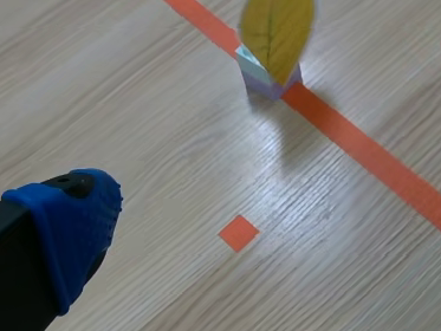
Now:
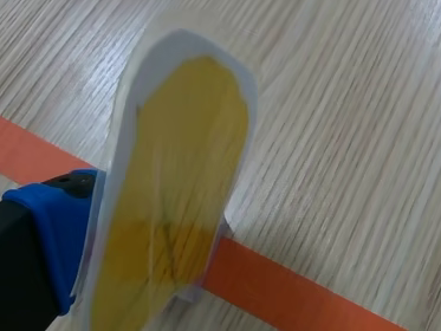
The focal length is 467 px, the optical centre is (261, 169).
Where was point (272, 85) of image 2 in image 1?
[347, 24]
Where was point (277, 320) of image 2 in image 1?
[309, 119]
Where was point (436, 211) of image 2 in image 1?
[406, 93]
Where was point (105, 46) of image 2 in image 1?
out of view
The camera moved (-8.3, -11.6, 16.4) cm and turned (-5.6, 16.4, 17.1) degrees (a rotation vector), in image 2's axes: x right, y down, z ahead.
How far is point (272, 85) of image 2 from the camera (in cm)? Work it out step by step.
Match in image 1: (347, 24)
Lens distortion: small
Corrected for the turn = (347, 24) rotated by (5.6, -16.4, -17.1) degrees = (159, -27)
Shift in x = 159 - 272 = -113 px
Pixels from centre = 159 - 261 = -102 px
Depth = (focal length * move right - pixels from centre * move ahead) / shift = (467 * (-8.3) - (-102) * 16.4) / (-113) = (-3876.1 - (-1672.8)) / (-113) = -2203.3 / (-113) = 19.5 cm
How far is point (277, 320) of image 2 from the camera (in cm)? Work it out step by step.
Match in image 1: (309, 119)
Lens distortion: small
Corrected for the turn = (309, 119) rotated by (5.6, -16.4, -17.1) degrees = (151, 79)
Shift in y = 79 - 320 = -241 px
Pixels from centre = 79 - 169 = -90 px
Depth = (focal length * move down - pixels from centre * move ahead) / shift = (467 * (-11.6) - (-90) * 16.4) / (-241) = (-5417.2 - (-1476)) / (-241) = -3941.2 / (-241) = 16.4 cm
